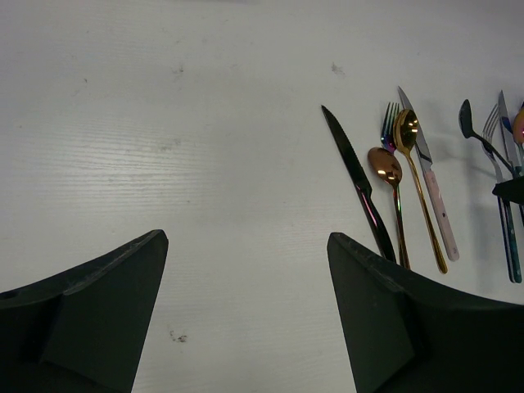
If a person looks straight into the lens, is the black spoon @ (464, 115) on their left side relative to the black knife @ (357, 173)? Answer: yes
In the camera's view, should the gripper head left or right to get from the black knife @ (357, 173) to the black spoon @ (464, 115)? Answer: right
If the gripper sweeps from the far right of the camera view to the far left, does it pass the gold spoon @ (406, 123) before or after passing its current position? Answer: before
